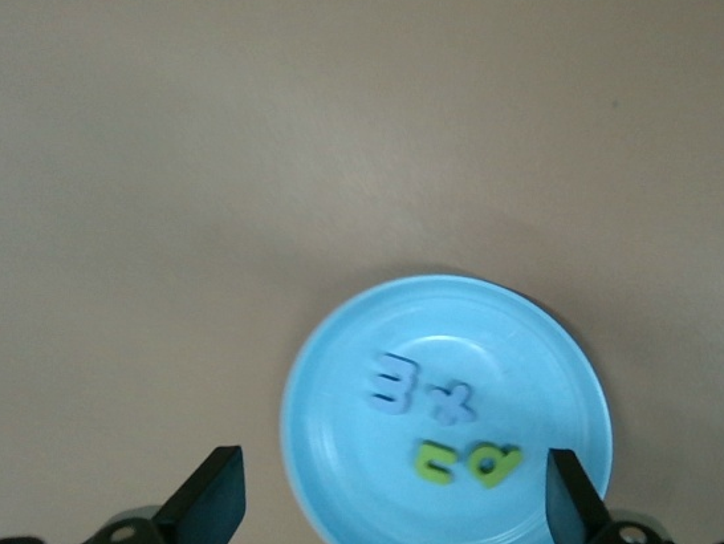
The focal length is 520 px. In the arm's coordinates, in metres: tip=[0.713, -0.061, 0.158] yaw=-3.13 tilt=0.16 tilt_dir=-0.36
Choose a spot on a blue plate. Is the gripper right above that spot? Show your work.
Blue plate: pixel (330, 490)
Spot straight below the gripper: (450, 374)
Offset right in the picture ≈ -0.079 m
Offset up in the picture ≈ -0.076 m
Picture right, in the arm's axes = (cos(yaw), sin(yaw)) = (cos(-3.13), sin(-3.13)) = (-1.000, -0.012)
Picture up, in the arm's axes = (-sin(yaw), cos(yaw)) = (0.012, -1.000)
Move = offset right * picture right + offset up * picture up = -0.079 * (-1.000, -0.012) + (-0.076) * (0.012, -1.000) = (0.078, 0.077) m
Goal = tip + move = (0.713, -0.061) + (0.078, 0.077) = (0.791, 0.016) m
Distance to move = sqrt(0.078^2 + 0.077^2) = 0.110 m
Lined up (within 0.02 m)? 0.110 >= 0.02, so no
